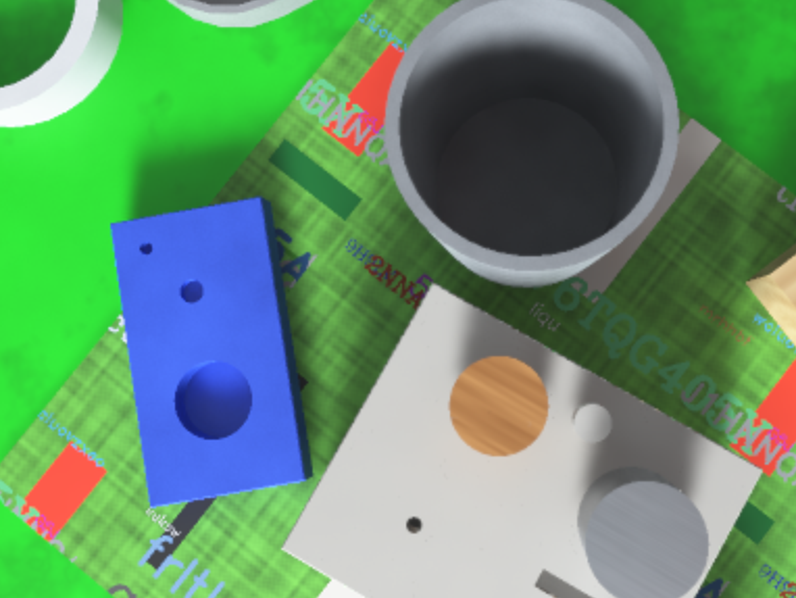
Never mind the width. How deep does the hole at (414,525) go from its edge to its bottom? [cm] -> 1.0 cm
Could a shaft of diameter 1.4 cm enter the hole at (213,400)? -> yes
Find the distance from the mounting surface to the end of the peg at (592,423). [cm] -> 1.2 cm
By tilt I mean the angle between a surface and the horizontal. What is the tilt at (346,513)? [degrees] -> 0 degrees
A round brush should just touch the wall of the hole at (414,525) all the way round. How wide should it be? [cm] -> 0.5 cm
